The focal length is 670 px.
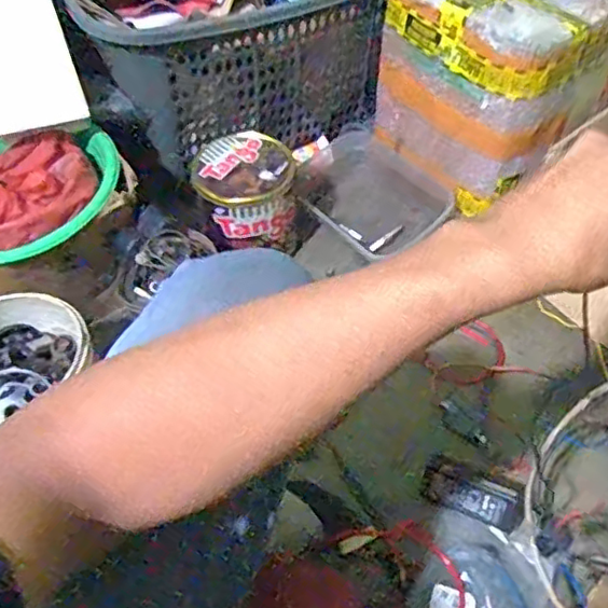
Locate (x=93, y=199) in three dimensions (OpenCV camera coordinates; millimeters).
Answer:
(-254, -126, 820)

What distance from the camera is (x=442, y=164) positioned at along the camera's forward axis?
0.98m

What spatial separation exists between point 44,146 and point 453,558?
0.70 meters

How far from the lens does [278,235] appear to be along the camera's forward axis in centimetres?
94.5

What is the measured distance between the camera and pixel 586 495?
781mm

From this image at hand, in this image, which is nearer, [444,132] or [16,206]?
[16,206]

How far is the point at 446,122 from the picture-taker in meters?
0.94

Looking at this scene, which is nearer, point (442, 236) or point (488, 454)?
point (442, 236)

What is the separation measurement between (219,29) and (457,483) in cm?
65.4

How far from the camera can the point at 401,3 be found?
2.865ft

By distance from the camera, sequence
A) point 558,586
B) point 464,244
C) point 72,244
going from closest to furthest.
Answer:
1. point 464,244
2. point 558,586
3. point 72,244

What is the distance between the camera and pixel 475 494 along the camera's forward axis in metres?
0.74

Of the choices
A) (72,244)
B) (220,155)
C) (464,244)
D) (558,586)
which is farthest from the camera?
(220,155)

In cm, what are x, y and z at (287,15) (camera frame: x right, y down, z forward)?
(-2.1, -39.2, 90.9)

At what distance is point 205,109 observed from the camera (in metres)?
0.96

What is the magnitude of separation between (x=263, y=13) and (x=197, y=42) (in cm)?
9.7

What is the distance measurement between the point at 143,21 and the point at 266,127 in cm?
22.8

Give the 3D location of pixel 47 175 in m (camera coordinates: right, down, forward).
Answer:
(-0.318, -0.161, 0.847)

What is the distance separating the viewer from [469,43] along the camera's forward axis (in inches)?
32.27

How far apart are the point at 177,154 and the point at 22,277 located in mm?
299

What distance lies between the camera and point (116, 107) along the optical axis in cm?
89.8

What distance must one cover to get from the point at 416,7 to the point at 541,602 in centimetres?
72.9
